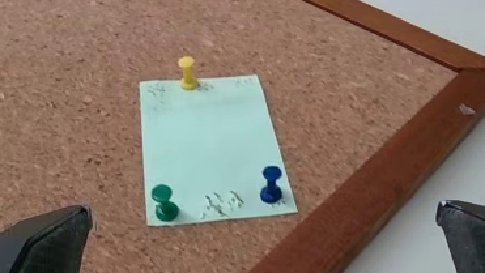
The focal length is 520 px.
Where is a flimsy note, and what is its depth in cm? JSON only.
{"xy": [207, 150], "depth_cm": 19.2}
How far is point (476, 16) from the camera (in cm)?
27.9
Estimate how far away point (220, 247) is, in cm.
16.5
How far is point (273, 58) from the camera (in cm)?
23.4
